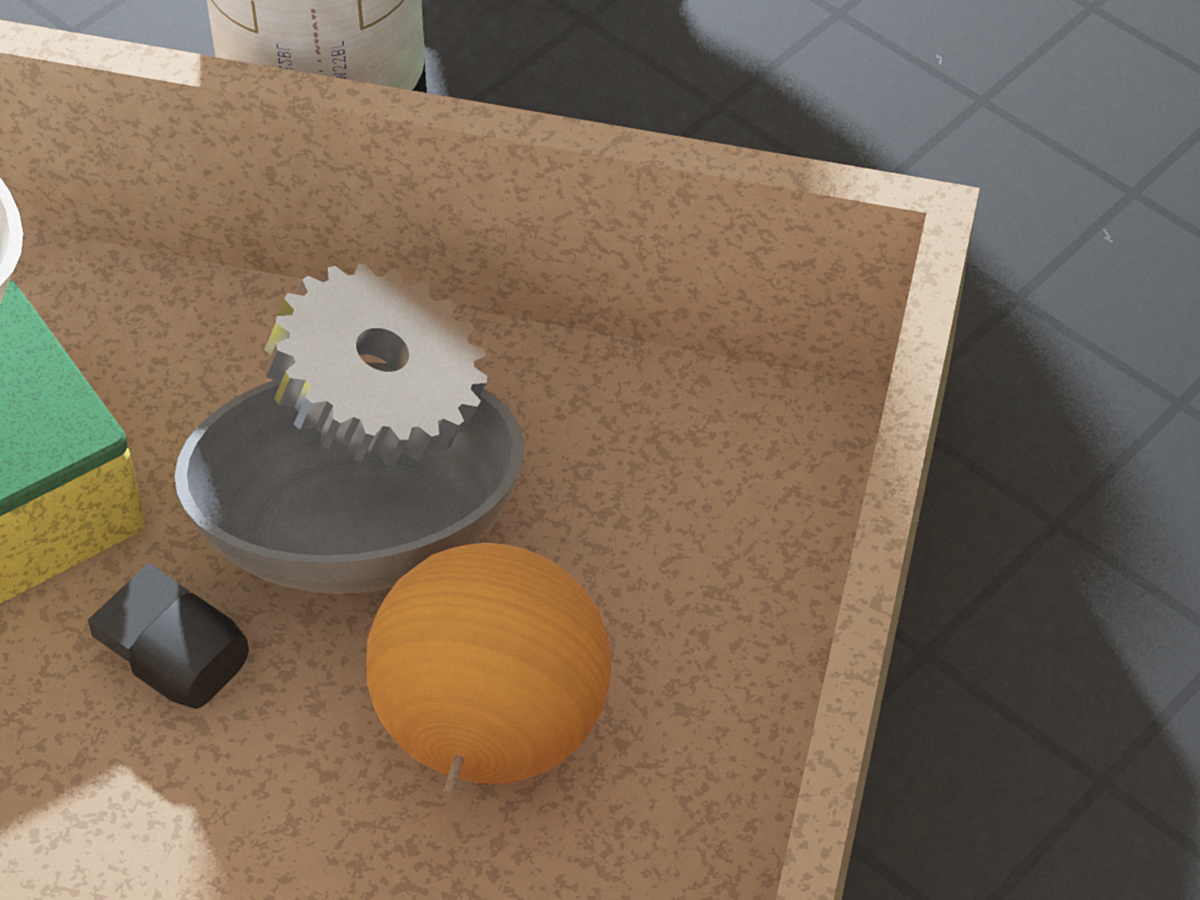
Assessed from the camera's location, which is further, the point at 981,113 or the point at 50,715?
the point at 981,113

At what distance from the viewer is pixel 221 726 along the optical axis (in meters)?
0.671

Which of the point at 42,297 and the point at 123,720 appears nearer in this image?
the point at 123,720

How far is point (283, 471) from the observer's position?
0.714 meters

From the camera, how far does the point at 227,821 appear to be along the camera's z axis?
0.654 meters

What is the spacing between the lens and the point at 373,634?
2.094 ft

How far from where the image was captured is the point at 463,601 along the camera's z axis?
2.043 feet

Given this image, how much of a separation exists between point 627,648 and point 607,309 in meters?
0.107

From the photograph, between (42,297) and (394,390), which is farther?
(42,297)

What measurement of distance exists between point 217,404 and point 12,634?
0.090 metres

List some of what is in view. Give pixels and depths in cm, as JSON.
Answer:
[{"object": "plug", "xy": [171, 638], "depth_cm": 66.7}]

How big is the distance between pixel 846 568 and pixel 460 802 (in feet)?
0.404

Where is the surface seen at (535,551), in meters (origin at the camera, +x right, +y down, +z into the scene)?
(-0.017, 0.027, 0.705)

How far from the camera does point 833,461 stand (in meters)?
0.723

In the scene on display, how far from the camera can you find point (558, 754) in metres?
0.635

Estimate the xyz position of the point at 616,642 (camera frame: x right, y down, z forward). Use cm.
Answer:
(0.4, 5.0, 68.7)

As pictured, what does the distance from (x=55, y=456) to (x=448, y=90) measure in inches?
8.02

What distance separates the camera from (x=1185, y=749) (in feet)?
2.201
